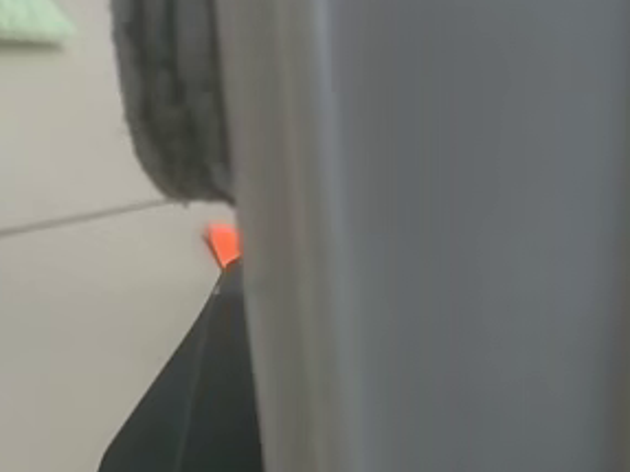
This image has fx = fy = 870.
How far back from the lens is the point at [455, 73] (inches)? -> I'd say 2 in.
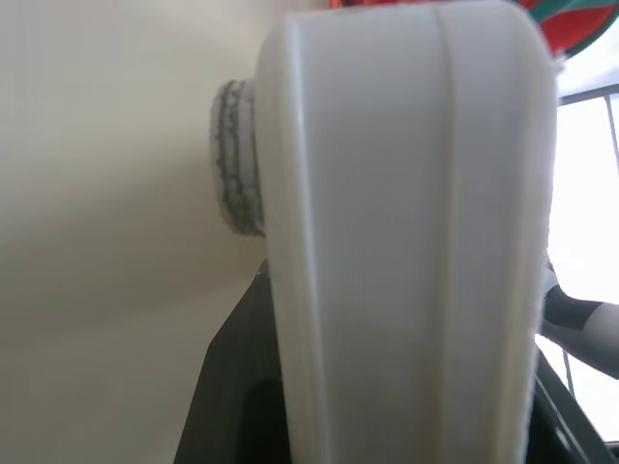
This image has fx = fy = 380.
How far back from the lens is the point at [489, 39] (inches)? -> I'd say 2 in.
